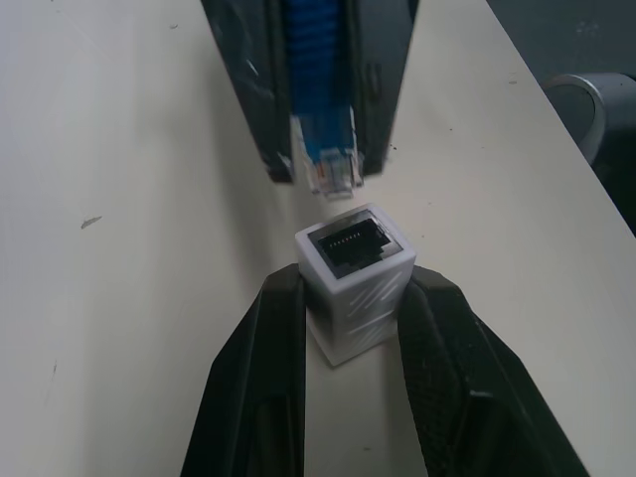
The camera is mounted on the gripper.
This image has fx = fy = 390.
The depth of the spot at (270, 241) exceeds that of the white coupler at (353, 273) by 3.8 cm.
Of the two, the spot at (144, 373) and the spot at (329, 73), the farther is the spot at (144, 373).
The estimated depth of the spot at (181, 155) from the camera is 13.1 cm.
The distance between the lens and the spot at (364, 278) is 7.7 cm.
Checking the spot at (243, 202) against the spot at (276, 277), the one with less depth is the spot at (276, 277).
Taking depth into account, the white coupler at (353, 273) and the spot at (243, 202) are 5.7 cm apart.
